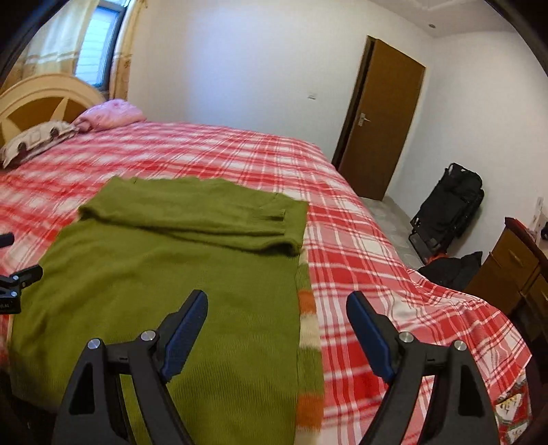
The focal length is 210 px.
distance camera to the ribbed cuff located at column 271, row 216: 36 cm.
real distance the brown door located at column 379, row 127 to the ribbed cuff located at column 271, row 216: 247 cm.
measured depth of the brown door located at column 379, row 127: 207 cm.
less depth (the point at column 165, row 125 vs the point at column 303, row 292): The point at column 303, row 292.
